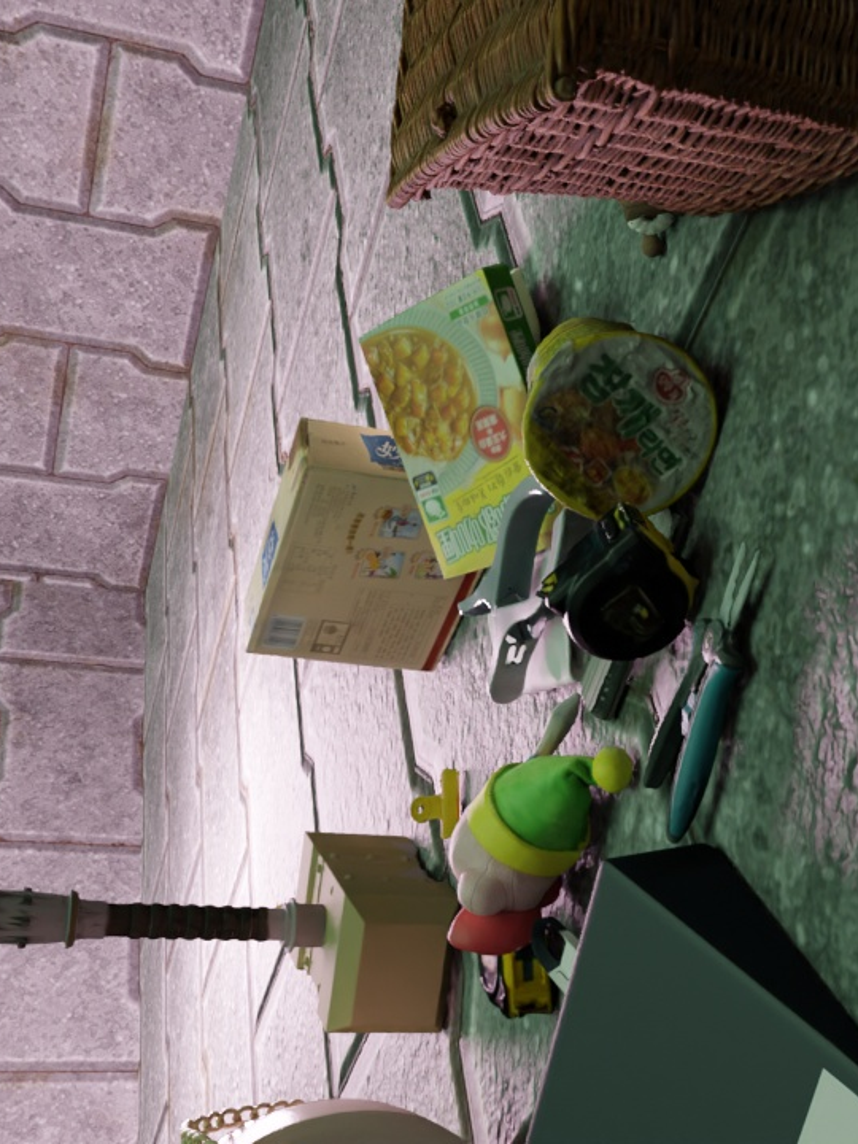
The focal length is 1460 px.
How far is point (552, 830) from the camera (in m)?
0.779
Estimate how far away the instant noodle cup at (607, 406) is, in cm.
77.1
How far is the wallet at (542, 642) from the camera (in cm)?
90.1
